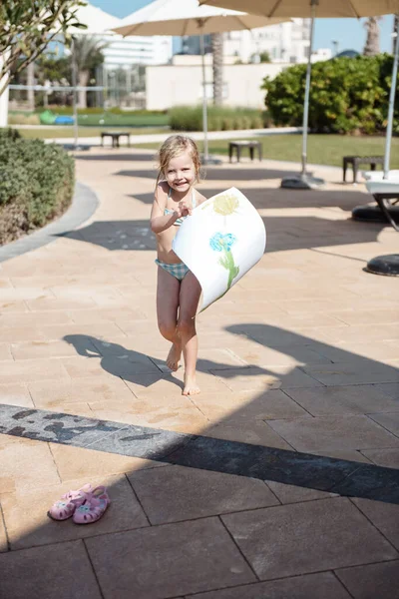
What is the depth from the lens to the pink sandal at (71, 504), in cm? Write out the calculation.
Edges: (52, 519), (88, 484)
Physical span across the line of sight ≈ 19.3 cm
Apparent span = √((88 − 52)² + (519 − 484)²) = 50 px
Focal length ≈ 810 px
Depth = focal length × physical span / apparent span = 810 × 19.3 / 50 = 312.7 cm
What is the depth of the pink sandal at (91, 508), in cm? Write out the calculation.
Edges: (103, 486), (77, 524)
Physical span across the line of sight ≈ 17.4 cm
Apparent span = √((103 − 77)² + (524 − 486)²) = 46 px
Depth = focal length × physical span / apparent span = 810 × 17.4 / 46 = 306.4 cm
